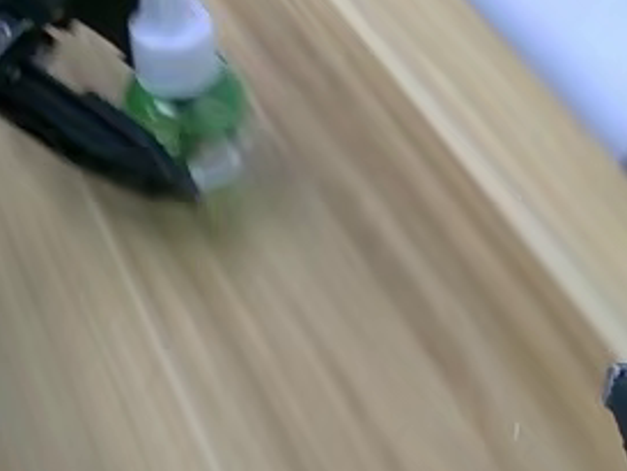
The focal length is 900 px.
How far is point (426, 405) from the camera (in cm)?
27.9
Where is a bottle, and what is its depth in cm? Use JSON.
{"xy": [189, 95], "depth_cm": 30.1}
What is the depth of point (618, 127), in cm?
34.6
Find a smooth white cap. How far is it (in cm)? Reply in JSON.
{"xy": [173, 35], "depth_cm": 28.8}
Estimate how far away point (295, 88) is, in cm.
35.8
